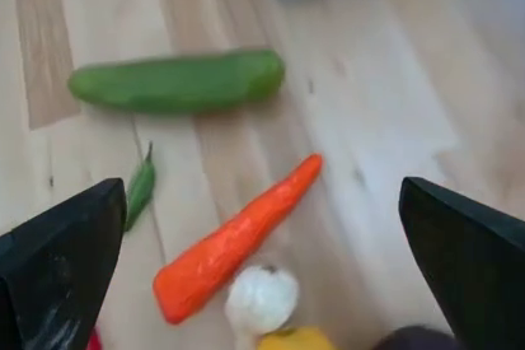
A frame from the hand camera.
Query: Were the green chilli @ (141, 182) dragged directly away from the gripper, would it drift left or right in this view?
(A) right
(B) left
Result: B
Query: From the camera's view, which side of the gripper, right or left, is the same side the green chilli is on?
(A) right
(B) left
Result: B
